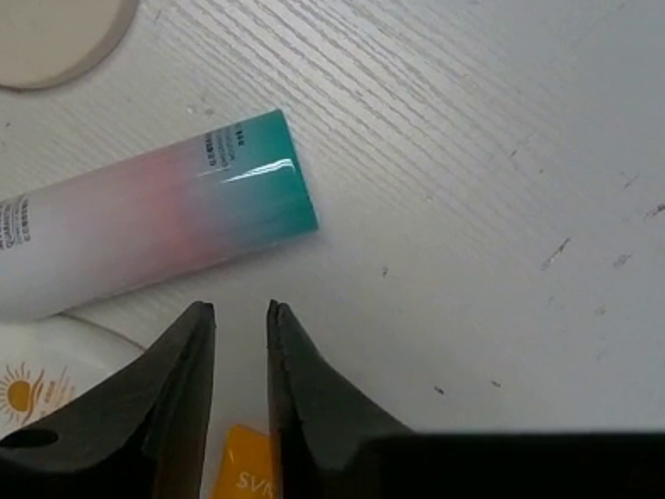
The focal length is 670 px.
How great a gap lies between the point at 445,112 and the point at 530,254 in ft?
0.207

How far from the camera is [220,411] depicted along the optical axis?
0.865ft

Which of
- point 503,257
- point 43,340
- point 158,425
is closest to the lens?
point 158,425

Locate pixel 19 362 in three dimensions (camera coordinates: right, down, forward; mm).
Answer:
(-117, 42, 237)

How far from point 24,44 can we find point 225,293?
0.392ft

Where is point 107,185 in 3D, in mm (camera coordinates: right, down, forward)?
(-75, -21, 214)

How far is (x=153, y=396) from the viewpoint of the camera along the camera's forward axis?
0.296 feet

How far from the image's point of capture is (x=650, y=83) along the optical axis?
254 mm

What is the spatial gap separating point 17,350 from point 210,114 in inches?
4.53

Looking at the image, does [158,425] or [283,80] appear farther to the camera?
[283,80]

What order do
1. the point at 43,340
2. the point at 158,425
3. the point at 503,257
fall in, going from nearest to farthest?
the point at 158,425 → the point at 43,340 → the point at 503,257

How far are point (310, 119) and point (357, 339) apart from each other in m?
0.087

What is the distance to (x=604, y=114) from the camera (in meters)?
0.255

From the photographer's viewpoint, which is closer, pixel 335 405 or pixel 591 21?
pixel 335 405

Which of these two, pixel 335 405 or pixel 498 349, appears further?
pixel 498 349

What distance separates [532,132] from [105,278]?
0.164 metres

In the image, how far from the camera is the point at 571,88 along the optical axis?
253mm

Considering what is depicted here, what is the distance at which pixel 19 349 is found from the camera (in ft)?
0.779

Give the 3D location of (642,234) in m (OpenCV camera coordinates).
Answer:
(0.116, -0.006, 0.261)

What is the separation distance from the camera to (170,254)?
0.217 metres

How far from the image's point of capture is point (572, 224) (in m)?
0.260

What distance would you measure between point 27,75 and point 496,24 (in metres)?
0.174

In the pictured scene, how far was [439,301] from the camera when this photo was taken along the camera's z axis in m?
0.261
